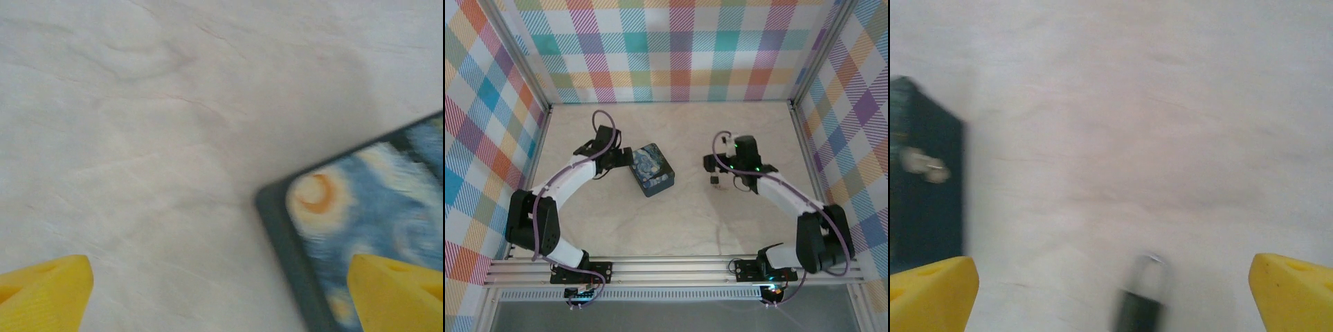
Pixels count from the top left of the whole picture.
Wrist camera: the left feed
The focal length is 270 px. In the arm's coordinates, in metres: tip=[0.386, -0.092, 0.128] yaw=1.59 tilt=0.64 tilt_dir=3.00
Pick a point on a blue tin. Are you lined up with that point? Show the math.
Blue tin: pixel (360, 207)
Where the gripper would land, going straight down: (202, 241)
Gap right in the image ≈ 0.074 m
Gap up in the image ≈ 0.022 m
Image right, in the arm's axes = (cos(yaw), sin(yaw)) = (cos(1.59), sin(1.59)) = (-0.019, 1.000)
Image up, in the arm's axes = (-sin(yaw), cos(yaw)) = (-1.000, -0.019)
Move = gap right × image right + gap up × image up = 0.074 × (-0.019, 1.000) + 0.022 × (-1.000, -0.019) = (-0.023, 0.074) m
New position = tip + move = (0.386, -0.092) + (-0.023, 0.074) = (0.363, -0.018) m
Length of the move = √((-0.023)² + 0.074²) = 0.077 m
Lined up (within 0.02 m)? 0.077 ≥ 0.02, so no
